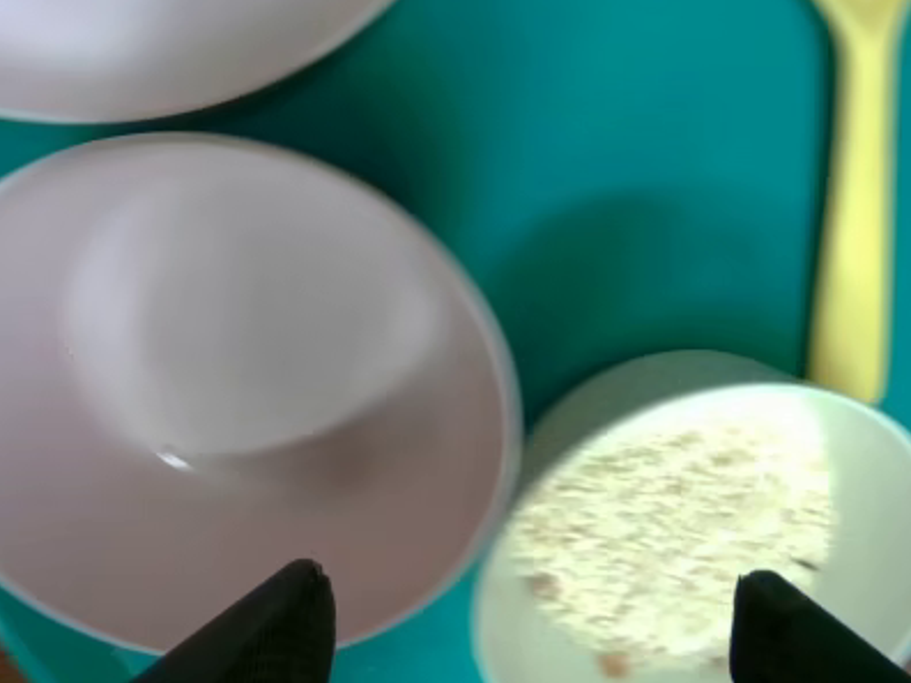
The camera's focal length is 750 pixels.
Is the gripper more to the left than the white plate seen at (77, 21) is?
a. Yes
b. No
b

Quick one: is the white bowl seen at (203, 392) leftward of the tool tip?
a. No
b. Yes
b

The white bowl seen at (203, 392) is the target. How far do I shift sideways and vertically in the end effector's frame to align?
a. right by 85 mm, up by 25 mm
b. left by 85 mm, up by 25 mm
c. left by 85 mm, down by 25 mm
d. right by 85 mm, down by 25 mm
c

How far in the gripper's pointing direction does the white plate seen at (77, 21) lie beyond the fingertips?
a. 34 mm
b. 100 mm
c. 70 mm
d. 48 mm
b

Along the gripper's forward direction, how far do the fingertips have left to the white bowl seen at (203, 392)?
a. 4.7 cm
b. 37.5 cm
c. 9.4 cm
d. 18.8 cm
c

